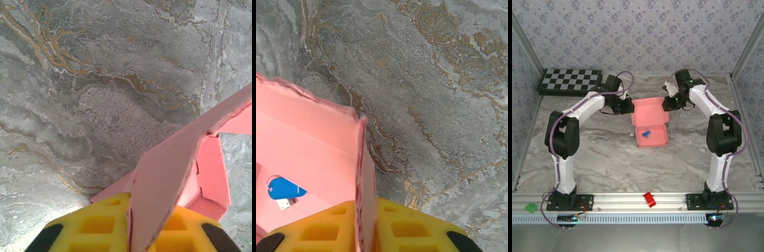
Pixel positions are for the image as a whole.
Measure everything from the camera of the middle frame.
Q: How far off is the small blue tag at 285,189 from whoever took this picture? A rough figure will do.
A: About 21 cm.
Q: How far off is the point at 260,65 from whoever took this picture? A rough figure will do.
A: About 23 cm.
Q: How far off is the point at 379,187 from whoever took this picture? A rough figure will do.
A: About 20 cm.
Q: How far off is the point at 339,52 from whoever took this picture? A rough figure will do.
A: About 20 cm.
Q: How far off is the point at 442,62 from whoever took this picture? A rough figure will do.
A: About 18 cm.
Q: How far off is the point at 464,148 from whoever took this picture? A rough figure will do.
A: About 18 cm.
